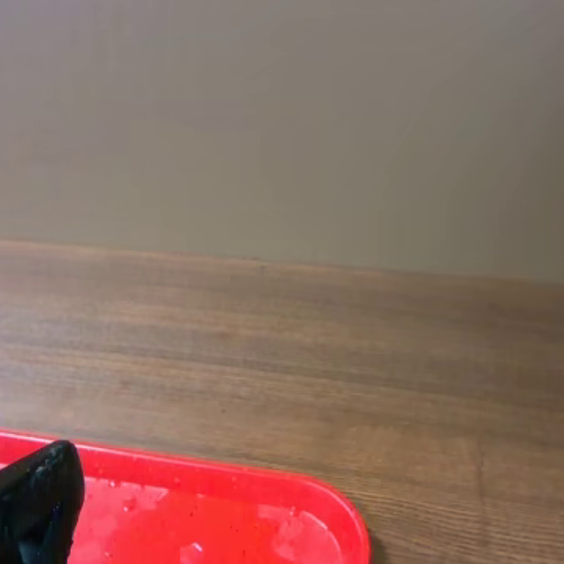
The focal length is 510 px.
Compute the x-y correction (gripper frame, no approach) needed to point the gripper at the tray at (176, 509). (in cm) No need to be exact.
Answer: It's 9 cm left and 18 cm down in the gripper's frame.
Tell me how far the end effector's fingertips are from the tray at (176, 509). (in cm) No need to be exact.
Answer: Looks like 24 cm.
